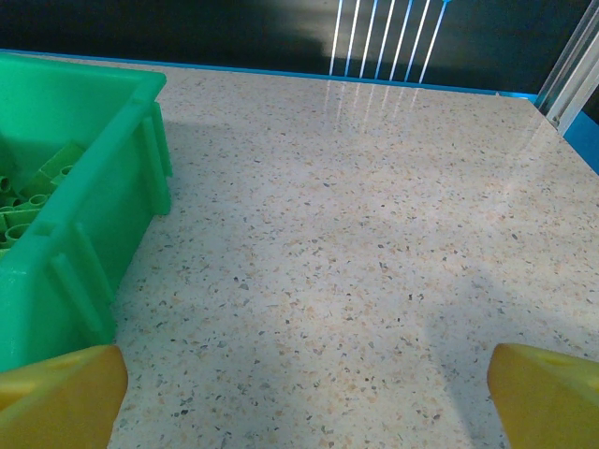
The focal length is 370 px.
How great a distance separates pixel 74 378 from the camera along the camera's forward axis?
7.4 cm

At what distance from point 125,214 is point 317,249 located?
11.1 centimetres

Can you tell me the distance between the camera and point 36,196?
0.666ft

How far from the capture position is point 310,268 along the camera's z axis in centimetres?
21.8

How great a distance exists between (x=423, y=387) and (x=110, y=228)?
167 millimetres

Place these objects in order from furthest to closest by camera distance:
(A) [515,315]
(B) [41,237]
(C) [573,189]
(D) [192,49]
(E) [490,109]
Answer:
(D) [192,49] > (E) [490,109] > (C) [573,189] > (A) [515,315] > (B) [41,237]

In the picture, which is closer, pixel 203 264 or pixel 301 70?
pixel 203 264

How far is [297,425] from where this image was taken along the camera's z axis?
0.16 metres

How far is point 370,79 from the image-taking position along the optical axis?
44.1 centimetres

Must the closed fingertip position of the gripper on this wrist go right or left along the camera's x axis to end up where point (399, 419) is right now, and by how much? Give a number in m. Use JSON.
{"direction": "right", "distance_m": 0.043}

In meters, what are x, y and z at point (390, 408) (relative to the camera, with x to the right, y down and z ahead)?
(0.041, 0.082, 0.166)

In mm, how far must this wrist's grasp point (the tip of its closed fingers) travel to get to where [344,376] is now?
91

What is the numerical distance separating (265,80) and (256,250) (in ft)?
0.78

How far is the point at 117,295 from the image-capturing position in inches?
7.62

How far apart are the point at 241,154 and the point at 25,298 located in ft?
0.66

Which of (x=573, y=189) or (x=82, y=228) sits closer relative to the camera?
(x=82, y=228)

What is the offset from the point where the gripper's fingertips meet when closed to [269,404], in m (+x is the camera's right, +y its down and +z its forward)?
(-0.016, 0.044, 0.069)

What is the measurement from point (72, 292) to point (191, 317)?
6.7 centimetres

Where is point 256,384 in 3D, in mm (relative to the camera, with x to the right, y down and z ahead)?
(-20, 72, 168)

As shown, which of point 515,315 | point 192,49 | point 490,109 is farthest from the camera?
point 192,49

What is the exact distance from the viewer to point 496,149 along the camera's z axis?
0.33 metres

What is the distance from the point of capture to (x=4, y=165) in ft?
0.77

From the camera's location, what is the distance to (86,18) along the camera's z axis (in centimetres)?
39.2

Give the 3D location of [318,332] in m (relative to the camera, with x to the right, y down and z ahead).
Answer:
(0.009, 0.054, 0.189)

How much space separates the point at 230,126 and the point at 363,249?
0.17 m

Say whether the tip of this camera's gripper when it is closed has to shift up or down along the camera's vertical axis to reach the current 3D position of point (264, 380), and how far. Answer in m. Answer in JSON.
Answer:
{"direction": "down", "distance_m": 0.036}

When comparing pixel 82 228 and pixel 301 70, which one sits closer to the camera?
pixel 82 228
